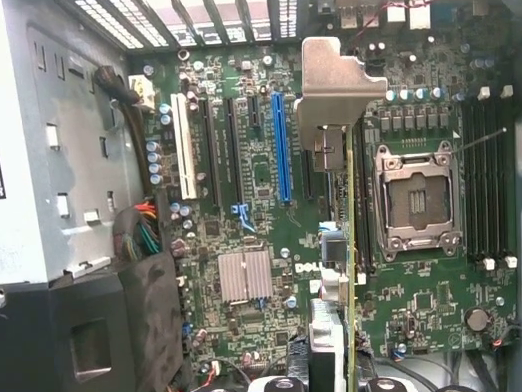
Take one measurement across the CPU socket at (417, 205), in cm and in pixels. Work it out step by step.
Real span ≈ 8.3 cm
Endpoints: (414, 154), (420, 248)
Span in pixels = sqrt((420 - 414)^2 + (248 - 154)^2) = 94 px
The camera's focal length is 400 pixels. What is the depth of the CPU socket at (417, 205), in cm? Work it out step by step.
Distance = focal length * real span / span in pixels = 400 * 8.3 / 94 = 35.3 cm
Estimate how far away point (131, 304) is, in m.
0.24
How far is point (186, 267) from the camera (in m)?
0.35
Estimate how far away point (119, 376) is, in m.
0.23
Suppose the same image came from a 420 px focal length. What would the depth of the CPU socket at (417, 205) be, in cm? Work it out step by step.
Distance = focal length * real span / span in pixels = 420 * 8.3 / 94 = 37.1 cm
